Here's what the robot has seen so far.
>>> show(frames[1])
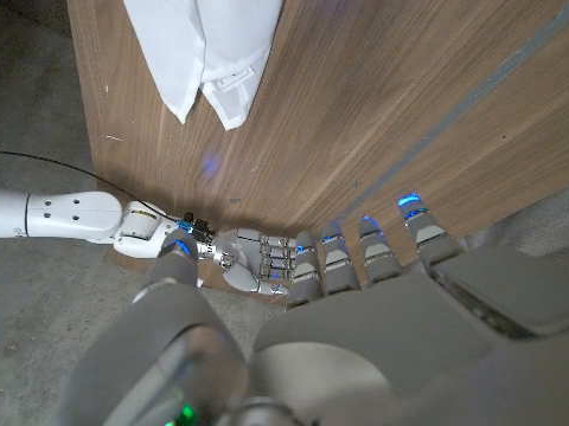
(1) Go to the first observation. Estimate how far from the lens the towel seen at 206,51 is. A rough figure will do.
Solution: From where the picture was taken, the towel seen at 206,51 is about 288 mm away.
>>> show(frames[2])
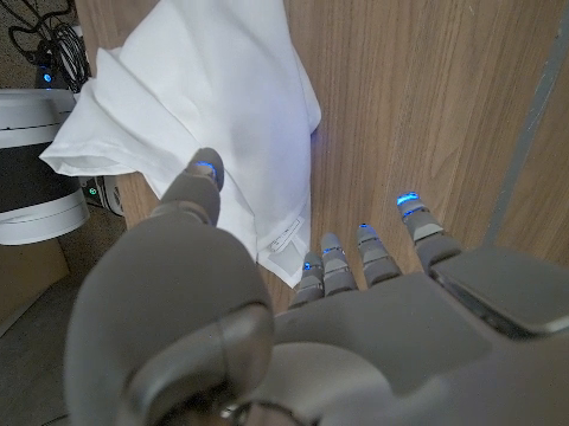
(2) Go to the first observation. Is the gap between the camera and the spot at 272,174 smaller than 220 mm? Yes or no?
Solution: no
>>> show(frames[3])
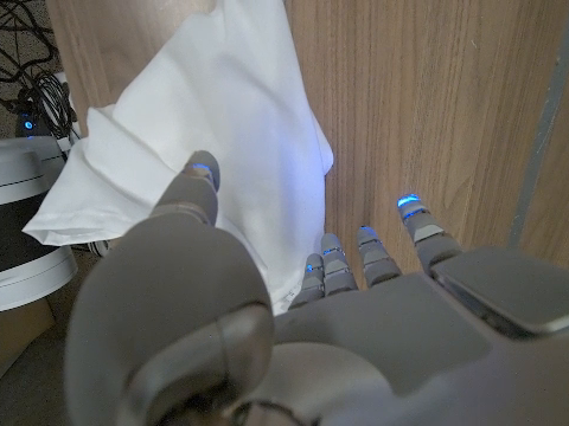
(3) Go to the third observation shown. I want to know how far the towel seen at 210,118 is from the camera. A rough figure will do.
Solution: Seen from the camera, the towel seen at 210,118 lies at a depth of 192 mm.
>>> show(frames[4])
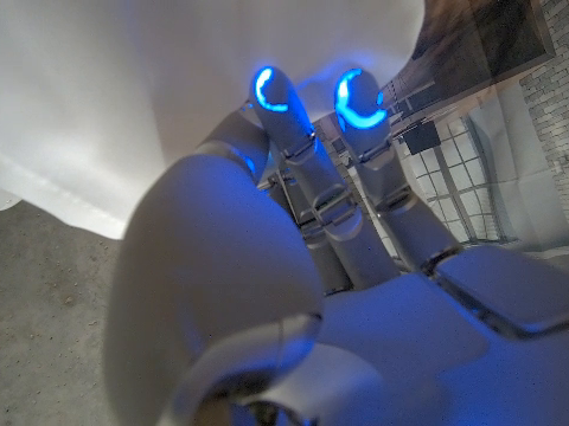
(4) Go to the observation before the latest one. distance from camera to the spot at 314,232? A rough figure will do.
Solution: Seen from the camera, the spot at 314,232 lies at a depth of 251 mm.
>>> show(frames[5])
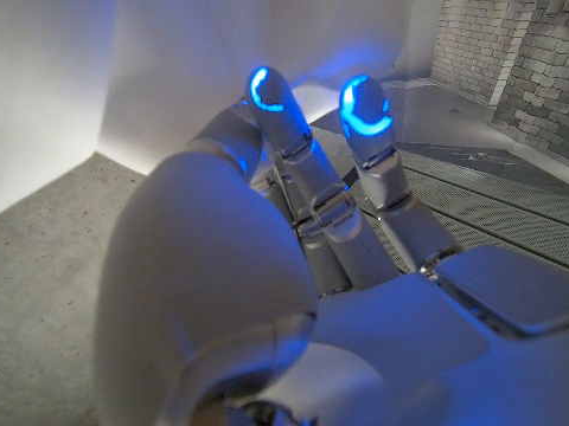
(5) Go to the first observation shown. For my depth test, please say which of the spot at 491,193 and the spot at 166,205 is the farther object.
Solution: From the camera's viewpoint, the farther of the spot at 491,193 and the spot at 166,205 is the spot at 166,205.
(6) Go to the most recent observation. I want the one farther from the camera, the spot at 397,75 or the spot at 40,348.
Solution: Depth comparison of the spot at 397,75 and the spot at 40,348: the farther is the spot at 40,348.
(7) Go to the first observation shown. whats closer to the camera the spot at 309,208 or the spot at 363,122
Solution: In the comparison between the spot at 309,208 and the spot at 363,122, the closer to the camera is the spot at 363,122.
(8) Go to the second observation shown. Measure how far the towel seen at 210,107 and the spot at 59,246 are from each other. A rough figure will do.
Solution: A string stretched from the towel seen at 210,107 to the spot at 59,246 would measure 1470 mm.
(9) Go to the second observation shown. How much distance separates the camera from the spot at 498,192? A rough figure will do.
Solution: The distance from the camera to the spot at 498,192 comes out to 347 mm.
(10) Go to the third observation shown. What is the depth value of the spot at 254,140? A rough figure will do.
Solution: Looking through the camera, the spot at 254,140 is about 194 mm away.
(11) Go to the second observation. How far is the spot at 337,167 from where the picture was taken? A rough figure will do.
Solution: The depth of the spot at 337,167 is 309 mm.
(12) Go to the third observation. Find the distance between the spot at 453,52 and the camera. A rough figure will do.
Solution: The spot at 453,52 appears at a camera distance of 265 mm.
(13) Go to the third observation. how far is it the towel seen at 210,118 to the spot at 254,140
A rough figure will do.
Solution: The spot at 254,140 lies at a distance from the towel seen at 210,118 of about 35 mm.
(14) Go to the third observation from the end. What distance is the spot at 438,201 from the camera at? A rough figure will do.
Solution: The spot at 438,201 sits 309 mm from the camera.
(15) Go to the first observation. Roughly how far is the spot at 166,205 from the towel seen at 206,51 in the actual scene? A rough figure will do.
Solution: A straight line from the spot at 166,205 to the towel seen at 206,51 would be 344 mm long.
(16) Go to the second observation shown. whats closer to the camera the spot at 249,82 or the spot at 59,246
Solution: Between the spot at 249,82 and the spot at 59,246, the one more in the foreground is the spot at 249,82.
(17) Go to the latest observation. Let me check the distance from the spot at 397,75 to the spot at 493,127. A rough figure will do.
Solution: A straight line from the spot at 397,75 to the spot at 493,127 would be 219 mm long.
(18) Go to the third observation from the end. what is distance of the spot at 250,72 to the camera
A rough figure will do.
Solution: The estimated depth of the spot at 250,72 from the camera is 176 mm.
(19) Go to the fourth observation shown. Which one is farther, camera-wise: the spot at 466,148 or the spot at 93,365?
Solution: Seen from the camera, of the spot at 466,148 and the spot at 93,365 the further one is the spot at 93,365.
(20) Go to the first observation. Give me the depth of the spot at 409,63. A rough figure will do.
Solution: The distance from the camera to the spot at 409,63 is 320 mm.
